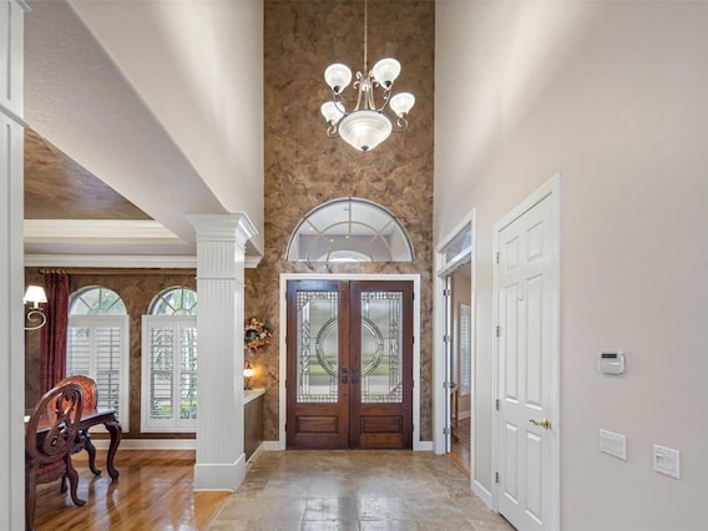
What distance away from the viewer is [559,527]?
2978 millimetres

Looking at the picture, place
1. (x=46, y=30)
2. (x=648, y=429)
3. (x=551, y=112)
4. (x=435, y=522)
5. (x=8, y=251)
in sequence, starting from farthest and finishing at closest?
(x=435, y=522)
(x=551, y=112)
(x=648, y=429)
(x=46, y=30)
(x=8, y=251)

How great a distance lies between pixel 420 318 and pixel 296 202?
2.34 meters

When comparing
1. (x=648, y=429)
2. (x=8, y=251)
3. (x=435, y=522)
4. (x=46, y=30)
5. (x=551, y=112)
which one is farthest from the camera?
(x=435, y=522)

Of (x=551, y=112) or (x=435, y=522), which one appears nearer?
(x=551, y=112)

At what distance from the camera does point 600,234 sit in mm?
2594

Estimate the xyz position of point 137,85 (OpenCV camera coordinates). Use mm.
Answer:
(-974, -811, 2269)

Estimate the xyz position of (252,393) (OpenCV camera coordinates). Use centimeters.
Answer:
(-125, 157, 624)

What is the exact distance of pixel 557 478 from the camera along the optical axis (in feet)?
9.90

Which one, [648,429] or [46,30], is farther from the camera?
[648,429]

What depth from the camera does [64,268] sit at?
22.1 feet

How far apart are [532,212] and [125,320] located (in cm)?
571

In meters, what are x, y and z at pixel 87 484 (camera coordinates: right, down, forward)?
(-2.72, 2.24, 5.14)

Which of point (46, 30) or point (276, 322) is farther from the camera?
point (276, 322)

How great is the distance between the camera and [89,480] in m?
5.28

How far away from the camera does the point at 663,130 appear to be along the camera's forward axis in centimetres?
210

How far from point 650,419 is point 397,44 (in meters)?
6.31

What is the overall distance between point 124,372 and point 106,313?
0.85 m

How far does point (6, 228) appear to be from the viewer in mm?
1356

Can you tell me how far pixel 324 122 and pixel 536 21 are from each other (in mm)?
3998

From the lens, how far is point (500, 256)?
4.15m

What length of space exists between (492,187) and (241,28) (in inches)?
126

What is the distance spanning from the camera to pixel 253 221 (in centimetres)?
615
